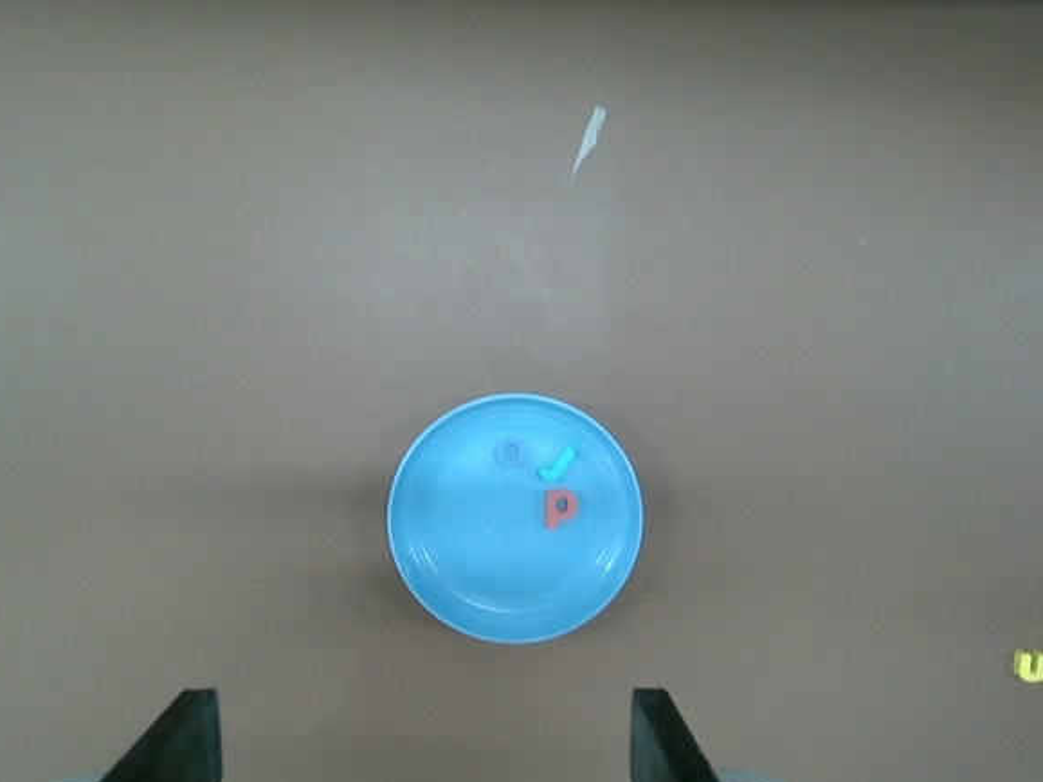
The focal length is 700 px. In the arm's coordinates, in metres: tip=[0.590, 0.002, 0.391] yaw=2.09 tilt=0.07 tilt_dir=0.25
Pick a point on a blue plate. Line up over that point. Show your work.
Blue plate: pixel (516, 500)
Going straight down, the gripper lands at: (467, 445)
Error right in the picture ≈ 0.037 m
Error up in the picture ≈ -0.044 m
Picture right, in the arm's axes = (cos(yaw), sin(yaw)) = (cos(2.09), sin(2.09)) = (-0.496, 0.868)
Picture up, in the arm's axes = (-sin(yaw), cos(yaw)) = (-0.868, -0.496)
Move = error right × picture right + error up × picture up = 0.037 × (-0.496, 0.868) + (-0.044) × (-0.868, -0.496) = (0.020, 0.054) m
Goal = tip + move = (0.590, 0.002) + (0.020, 0.054) = (0.610, 0.056) m
Length of the move = √(0.020² + 0.054²) = 0.058 m
Lined up already (within 0.02 m)? 0.058 ≥ 0.02, so no
